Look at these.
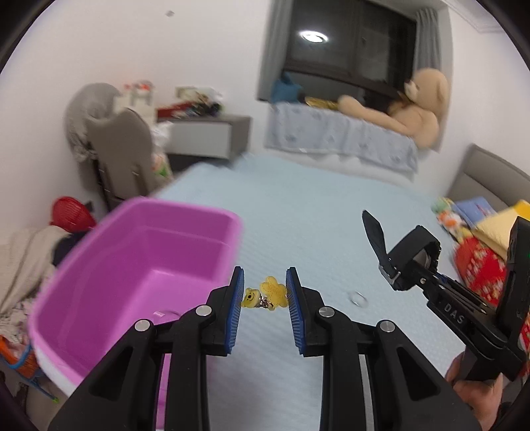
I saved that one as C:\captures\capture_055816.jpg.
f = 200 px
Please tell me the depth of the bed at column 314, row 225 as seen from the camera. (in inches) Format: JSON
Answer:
{"answer_in": 28.1}
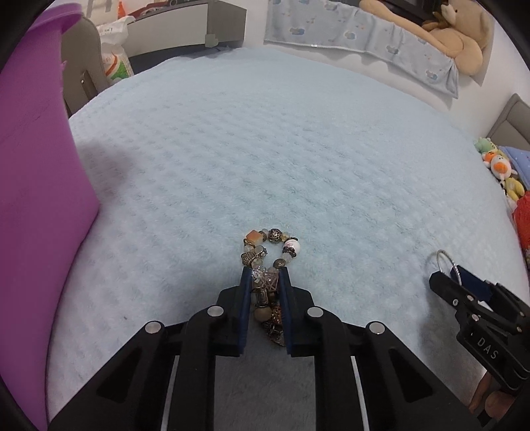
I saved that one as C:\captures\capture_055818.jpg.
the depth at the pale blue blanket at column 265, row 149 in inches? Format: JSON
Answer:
{"answer_in": 8.5}
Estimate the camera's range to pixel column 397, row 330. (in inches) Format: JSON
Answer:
{"answer_in": 4.4}
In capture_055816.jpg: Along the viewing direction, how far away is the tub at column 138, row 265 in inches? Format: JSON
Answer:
{"answer_in": 15.6}
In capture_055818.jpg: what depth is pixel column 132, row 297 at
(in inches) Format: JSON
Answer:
{"answer_in": 4.3}
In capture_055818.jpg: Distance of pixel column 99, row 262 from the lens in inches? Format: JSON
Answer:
{"answer_in": 4.6}
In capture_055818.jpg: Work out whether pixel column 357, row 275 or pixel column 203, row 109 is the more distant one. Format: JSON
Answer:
{"answer": "pixel column 203, row 109"}
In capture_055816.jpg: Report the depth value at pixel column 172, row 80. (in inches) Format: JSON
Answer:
{"answer_in": 44.9}
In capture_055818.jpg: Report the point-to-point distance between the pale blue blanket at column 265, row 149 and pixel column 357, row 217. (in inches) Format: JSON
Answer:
{"answer_in": 4.7}
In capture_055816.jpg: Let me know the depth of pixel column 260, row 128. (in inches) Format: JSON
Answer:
{"answer_in": 50.9}
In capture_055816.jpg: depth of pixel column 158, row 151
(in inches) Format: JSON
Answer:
{"answer_in": 32.9}
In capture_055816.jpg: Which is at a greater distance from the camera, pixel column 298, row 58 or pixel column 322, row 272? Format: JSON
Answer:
{"answer": "pixel column 298, row 58"}
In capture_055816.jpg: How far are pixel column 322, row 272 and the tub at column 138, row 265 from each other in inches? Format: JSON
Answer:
{"answer_in": 18.2}
